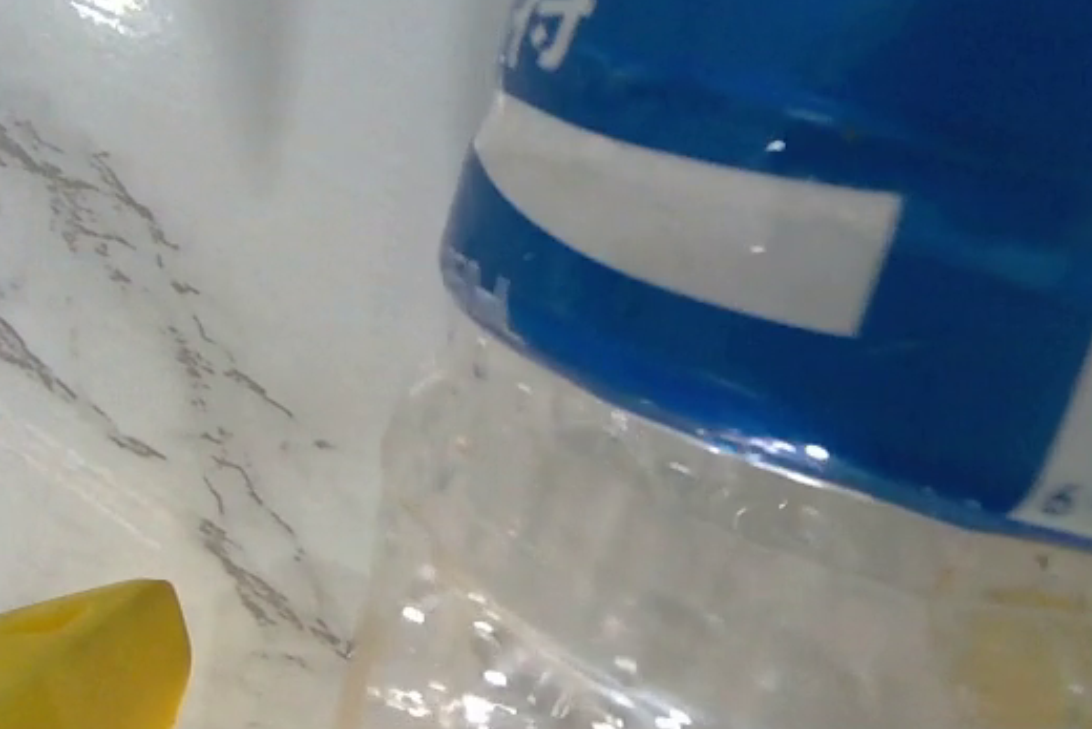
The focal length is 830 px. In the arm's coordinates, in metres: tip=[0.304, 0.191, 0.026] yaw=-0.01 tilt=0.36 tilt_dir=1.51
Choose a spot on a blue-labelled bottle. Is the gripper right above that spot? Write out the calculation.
Blue-labelled bottle: pixel (645, 616)
Where the gripper would land: (573, 600)
Gap right in the image ~ 0.009 m
Gap up in the image ~ -0.002 m
Image right, in the arm's axes = (cos(yaw), sin(yaw)) = (cos(-0.01), sin(-0.01)) = (1.000, -0.010)
Image up, in the arm's axes = (-sin(yaw), cos(yaw)) = (0.010, 1.000)
Move = gap right * image right + gap up * image up = 0.009 * (1.000, -0.010) + (-0.002) * (0.010, 1.000) = (0.009, -0.002) m
New position = tip + move = (0.304, 0.191) + (0.009, -0.002) = (0.313, 0.189) m
Length of the move = sqrt(0.009**2 + (-0.002)**2) = 0.009 m
Lined up (within 0.02 m)? 0.009 < 0.02, so yes
